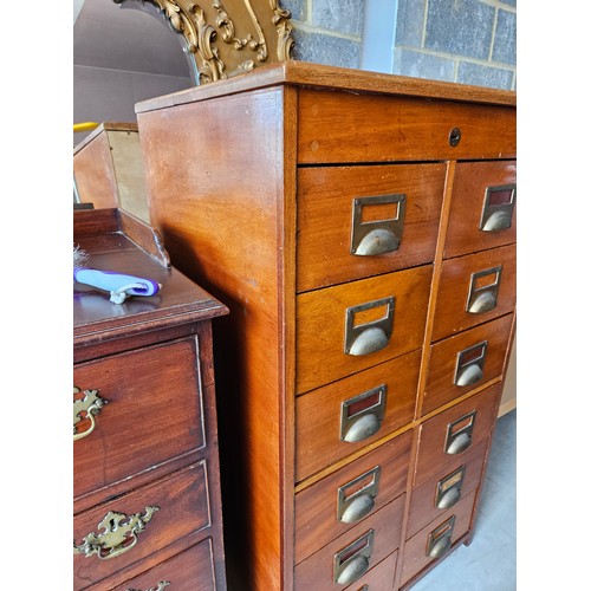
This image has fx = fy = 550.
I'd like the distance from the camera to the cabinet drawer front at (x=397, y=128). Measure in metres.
1.19m
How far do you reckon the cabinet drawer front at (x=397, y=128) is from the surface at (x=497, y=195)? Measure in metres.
0.45m
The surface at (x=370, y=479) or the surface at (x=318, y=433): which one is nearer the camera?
the surface at (x=318, y=433)
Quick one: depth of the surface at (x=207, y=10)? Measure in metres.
1.59m
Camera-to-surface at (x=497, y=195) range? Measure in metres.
1.49m
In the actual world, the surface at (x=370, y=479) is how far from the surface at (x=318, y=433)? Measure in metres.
0.32m
